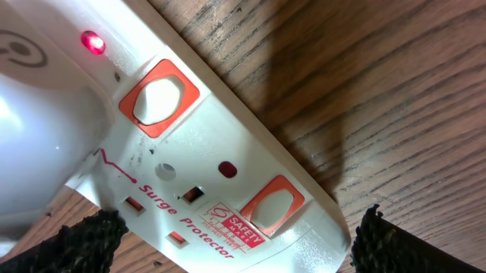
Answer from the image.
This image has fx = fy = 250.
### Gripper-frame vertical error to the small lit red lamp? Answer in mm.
up by 66

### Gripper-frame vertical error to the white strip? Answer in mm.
up by 32

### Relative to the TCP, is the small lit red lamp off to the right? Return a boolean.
false

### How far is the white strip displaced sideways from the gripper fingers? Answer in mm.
left by 4

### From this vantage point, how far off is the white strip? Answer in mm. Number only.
81

